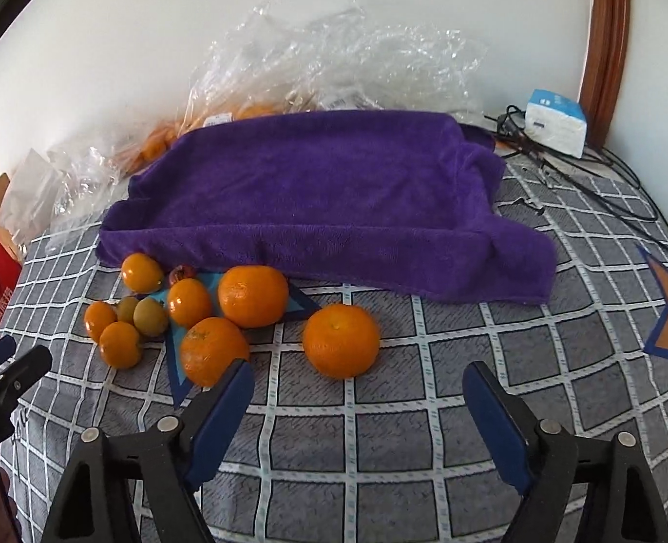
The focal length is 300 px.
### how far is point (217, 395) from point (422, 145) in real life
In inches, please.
11.7

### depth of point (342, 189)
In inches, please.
10.0

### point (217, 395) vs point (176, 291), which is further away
point (176, 291)

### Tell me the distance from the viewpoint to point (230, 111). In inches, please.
14.2

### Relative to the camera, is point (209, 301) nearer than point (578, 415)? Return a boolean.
False

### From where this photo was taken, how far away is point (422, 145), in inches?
11.3

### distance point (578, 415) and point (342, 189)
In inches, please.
9.6

